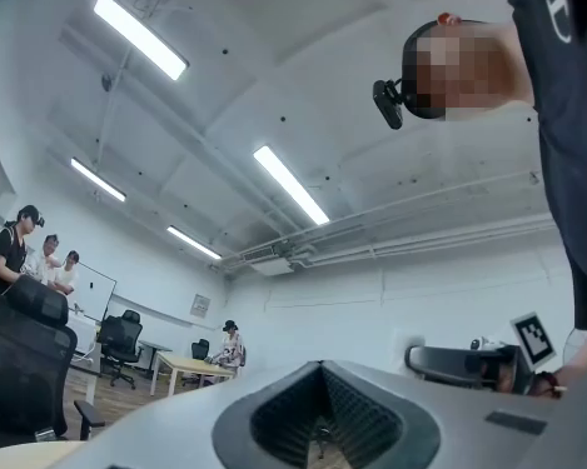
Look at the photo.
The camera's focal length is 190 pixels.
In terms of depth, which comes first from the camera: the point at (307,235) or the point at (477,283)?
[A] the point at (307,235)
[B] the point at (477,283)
[B]
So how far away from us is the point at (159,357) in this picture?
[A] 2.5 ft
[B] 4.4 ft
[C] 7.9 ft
[C]
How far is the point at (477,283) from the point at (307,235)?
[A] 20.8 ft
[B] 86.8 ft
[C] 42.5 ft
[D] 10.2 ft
[D]
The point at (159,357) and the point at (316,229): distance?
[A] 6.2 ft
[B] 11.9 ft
[B]
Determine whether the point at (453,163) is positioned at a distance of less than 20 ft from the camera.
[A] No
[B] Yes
[B]
